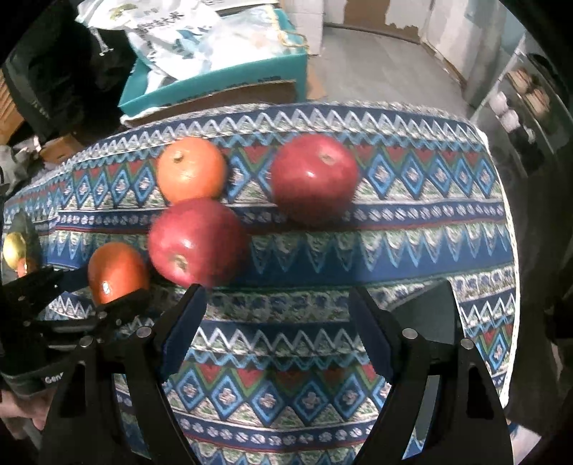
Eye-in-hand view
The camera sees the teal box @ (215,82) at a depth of two hundred ninety-five millimetres.
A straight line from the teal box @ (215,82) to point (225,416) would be four hundred forty-three millimetres long.
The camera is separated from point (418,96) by six hundred ninety-nine millimetres.
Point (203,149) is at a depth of one hundred sixty-two millimetres.
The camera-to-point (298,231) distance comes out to one hundred ninety-five millimetres.
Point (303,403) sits one hundred forty-four millimetres from the camera.
